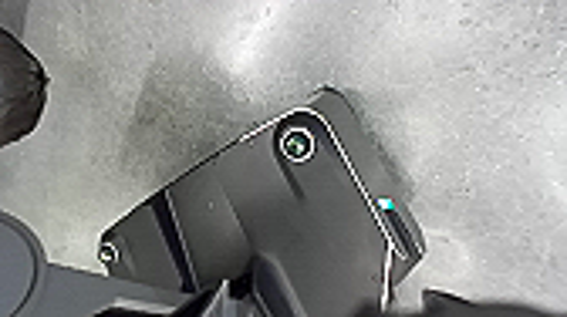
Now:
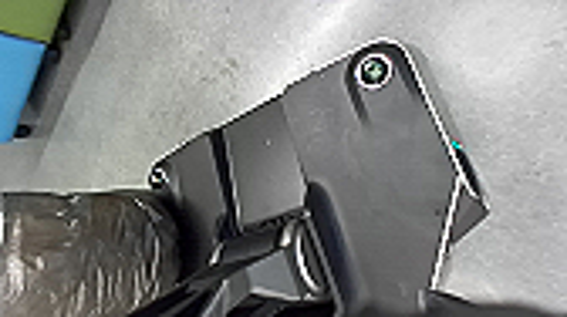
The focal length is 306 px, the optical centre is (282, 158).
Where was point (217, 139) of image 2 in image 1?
[161, 206]
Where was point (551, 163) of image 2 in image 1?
[478, 179]
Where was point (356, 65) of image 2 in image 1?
[280, 137]
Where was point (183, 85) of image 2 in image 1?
[121, 128]
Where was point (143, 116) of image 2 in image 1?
[85, 163]
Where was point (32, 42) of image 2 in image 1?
out of view
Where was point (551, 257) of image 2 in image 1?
[487, 262]
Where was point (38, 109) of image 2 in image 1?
out of view
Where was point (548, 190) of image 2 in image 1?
[478, 204]
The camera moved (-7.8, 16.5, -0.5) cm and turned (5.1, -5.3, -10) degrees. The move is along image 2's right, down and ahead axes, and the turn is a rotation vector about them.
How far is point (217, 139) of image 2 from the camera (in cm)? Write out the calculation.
In image 1: (161, 206)
Lens distortion: small
With the camera's turn undone = (161, 206) rotated by (-5.1, 5.3, 10) degrees = (182, 213)
Disparity in y = 213 - 139 = 74 px
Pixels from centre = 213 - 158 = 55 px
Depth = (focal length * move down - pixels from centre * move ahead) / disparity = (306 * 16.5 - 55 * (-0.5)) / 74 = (5049 - (-27.5)) / 74 = 5076.5 / 74 = 68.6 cm
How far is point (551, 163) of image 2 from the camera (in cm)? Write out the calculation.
In image 1: (478, 179)
Lens distortion: small
With the camera's turn undone = (478, 179) rotated by (-5.1, 5.3, 10) degrees = (514, 248)
Disparity in y = 248 - 163 = 85 px
Pixels from centre = 248 - 158 = 90 px
Depth = (focal length * move down - pixels from centre * move ahead) / disparity = (306 * 16.5 - 90 * (-0.5)) / 85 = (5049 - (-45)) / 85 = 5094 / 85 = 59.9 cm
